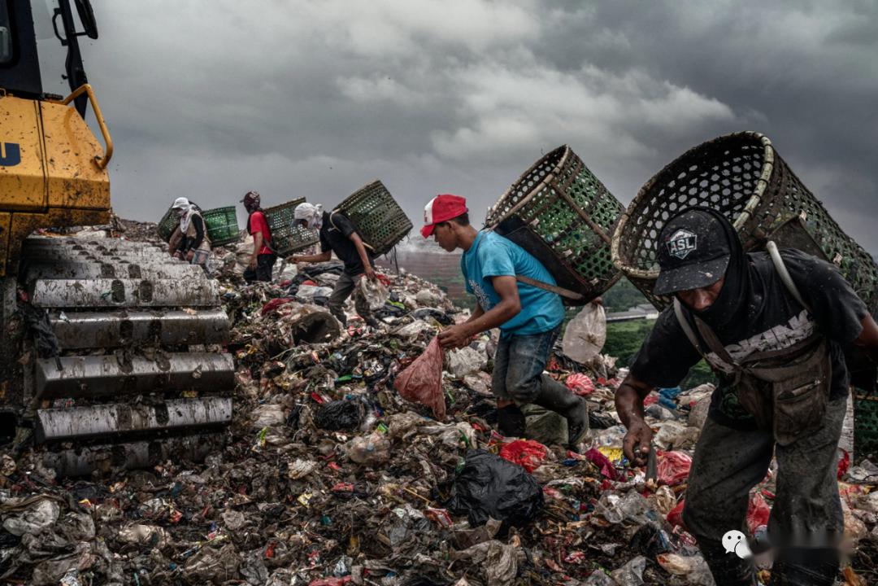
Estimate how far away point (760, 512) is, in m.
3.490
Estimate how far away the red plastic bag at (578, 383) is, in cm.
627.7
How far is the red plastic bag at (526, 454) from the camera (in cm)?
416.4
